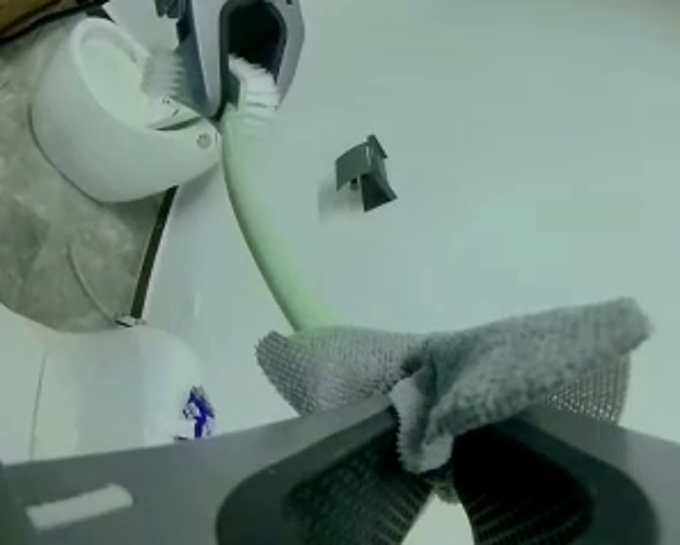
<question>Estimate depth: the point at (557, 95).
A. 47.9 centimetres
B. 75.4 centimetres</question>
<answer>B</answer>
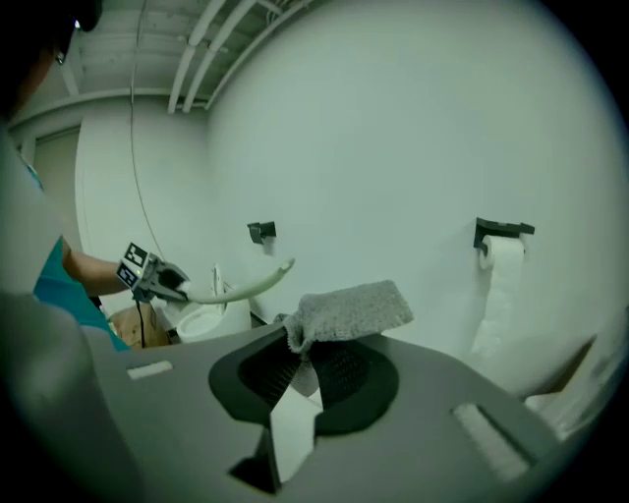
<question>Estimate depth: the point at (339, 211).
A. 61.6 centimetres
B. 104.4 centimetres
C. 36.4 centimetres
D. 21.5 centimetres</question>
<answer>A</answer>
